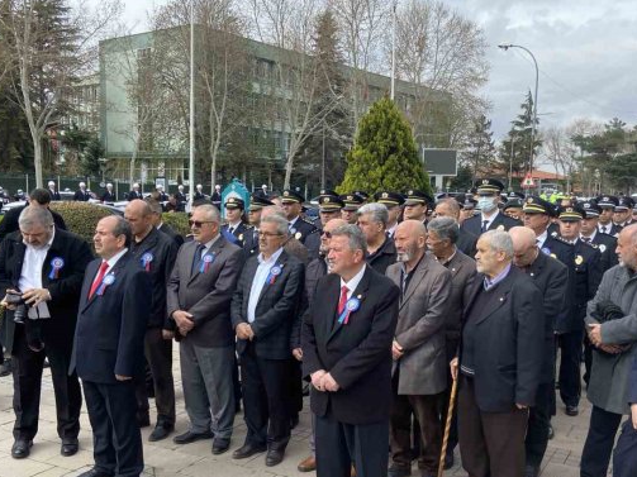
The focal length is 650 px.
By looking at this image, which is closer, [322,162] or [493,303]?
[493,303]

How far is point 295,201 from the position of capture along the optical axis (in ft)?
26.0

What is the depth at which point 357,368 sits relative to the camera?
358cm

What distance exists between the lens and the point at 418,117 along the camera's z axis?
127 ft

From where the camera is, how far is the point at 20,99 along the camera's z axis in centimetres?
4028

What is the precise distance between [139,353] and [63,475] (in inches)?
47.7

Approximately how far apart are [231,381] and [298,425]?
1012 millimetres

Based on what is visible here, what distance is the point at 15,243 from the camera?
17.8 feet

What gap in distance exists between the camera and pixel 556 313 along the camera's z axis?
4.85 m

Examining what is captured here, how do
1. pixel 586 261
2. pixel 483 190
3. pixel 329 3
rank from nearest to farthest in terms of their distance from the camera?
pixel 586 261 < pixel 483 190 < pixel 329 3

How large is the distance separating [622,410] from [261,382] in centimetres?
275

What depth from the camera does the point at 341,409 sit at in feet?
12.0

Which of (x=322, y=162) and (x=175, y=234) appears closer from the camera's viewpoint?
(x=175, y=234)

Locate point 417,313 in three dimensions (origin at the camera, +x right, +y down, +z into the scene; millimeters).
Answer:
(691, 523, 4482)

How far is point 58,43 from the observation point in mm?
25729

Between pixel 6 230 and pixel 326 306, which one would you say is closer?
pixel 326 306

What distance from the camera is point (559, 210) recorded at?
749 centimetres

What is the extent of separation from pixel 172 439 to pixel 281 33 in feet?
112

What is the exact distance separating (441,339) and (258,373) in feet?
5.36

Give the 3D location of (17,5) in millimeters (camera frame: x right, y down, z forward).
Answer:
(-9358, -7220, 21244)

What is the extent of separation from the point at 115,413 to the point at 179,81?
128 feet

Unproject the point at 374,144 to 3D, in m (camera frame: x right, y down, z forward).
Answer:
(1.27, -2.11, 14.82)

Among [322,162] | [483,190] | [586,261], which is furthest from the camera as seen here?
[322,162]
